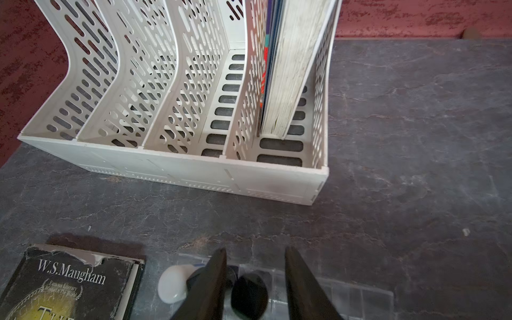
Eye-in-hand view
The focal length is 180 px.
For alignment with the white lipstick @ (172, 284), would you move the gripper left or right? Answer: Left.
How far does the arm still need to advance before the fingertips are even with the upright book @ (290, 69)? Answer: 10.5 cm.
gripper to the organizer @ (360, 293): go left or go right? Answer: Right.
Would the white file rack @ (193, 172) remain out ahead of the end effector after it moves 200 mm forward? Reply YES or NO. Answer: NO.
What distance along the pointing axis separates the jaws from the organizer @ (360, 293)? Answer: 3.4 cm.
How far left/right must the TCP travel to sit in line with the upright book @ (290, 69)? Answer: 3.1 cm to the right.
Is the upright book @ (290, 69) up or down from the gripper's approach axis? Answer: Up.
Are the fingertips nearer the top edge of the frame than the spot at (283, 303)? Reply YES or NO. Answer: YES.
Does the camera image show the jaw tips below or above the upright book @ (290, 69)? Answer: Below.
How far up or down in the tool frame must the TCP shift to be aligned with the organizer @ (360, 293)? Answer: 9.3 cm down.
